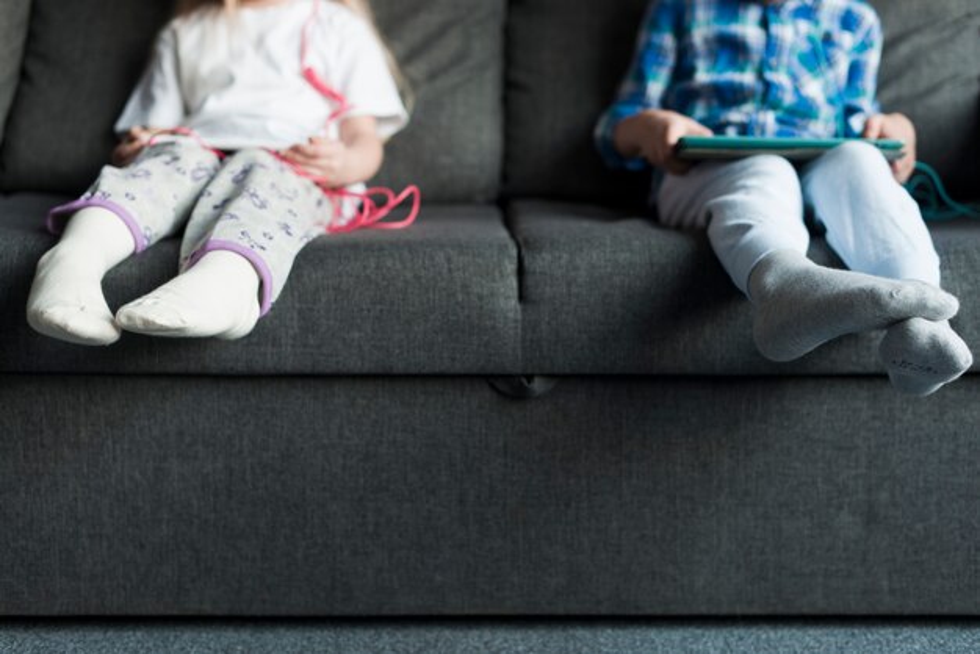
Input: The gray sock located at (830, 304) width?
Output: 6 centimeters
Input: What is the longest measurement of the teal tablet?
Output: About 22 centimeters.
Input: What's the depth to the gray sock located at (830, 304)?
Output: It's about 147 centimeters away.
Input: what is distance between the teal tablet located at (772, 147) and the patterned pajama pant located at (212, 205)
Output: roughly 55 centimeters
